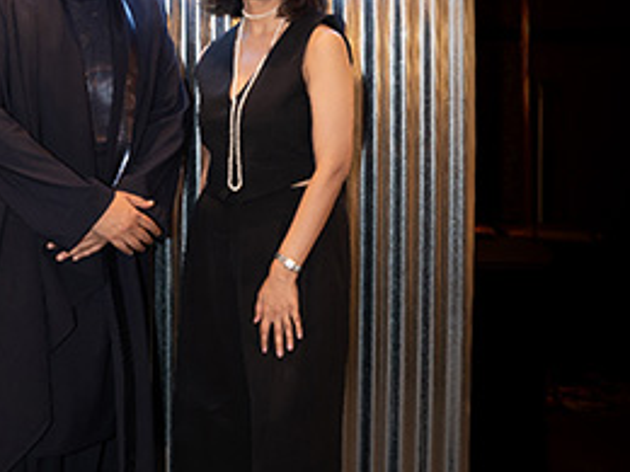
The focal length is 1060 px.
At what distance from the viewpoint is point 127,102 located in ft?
8.29

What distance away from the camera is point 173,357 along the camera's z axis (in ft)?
9.64

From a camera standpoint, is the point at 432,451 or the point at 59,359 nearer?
the point at 59,359

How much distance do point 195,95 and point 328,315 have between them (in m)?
0.77

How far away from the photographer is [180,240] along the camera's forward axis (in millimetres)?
2939

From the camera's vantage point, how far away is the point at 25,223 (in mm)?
2394

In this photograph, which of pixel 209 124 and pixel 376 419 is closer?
pixel 209 124

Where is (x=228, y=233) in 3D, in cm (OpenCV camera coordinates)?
(-20, -1, 251)

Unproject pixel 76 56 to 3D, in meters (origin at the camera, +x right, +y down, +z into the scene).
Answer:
(-0.56, -0.42, 2.44)

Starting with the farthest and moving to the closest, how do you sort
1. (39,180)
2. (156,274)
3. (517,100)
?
(517,100), (156,274), (39,180)

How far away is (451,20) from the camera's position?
3006 mm

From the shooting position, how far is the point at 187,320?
260 centimetres

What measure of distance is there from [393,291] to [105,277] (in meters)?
0.90

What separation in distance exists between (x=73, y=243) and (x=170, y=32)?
2.55 ft

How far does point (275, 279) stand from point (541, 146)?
297 cm

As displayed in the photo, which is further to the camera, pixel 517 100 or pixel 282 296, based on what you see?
pixel 517 100

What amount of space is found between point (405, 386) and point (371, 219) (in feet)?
1.59

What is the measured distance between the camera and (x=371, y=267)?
119 inches

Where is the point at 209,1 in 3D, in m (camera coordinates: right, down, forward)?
(-0.26, -0.58, 2.59)

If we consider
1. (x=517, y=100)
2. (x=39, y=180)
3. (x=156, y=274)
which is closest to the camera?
(x=39, y=180)

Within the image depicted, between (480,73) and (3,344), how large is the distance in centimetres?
335

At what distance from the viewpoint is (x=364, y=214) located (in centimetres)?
301

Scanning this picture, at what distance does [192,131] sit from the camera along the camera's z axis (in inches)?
112
